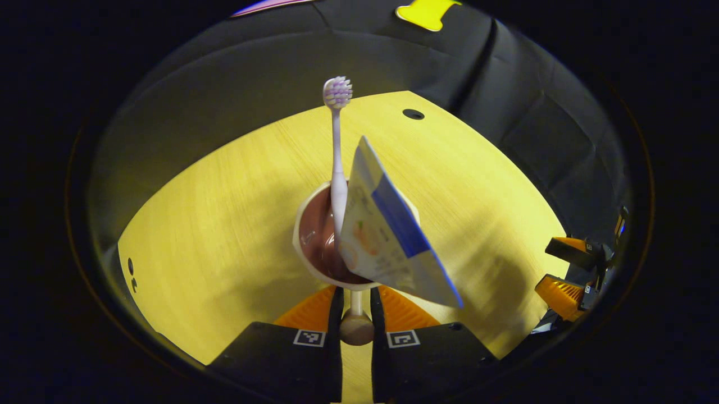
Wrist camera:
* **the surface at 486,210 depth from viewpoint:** 10.0 in.
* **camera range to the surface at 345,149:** 11.3 in.
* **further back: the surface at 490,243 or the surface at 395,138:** The surface at 395,138.
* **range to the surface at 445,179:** 10.9 in.
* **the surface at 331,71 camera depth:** 9.5 in.
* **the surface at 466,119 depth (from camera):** 20.5 in.
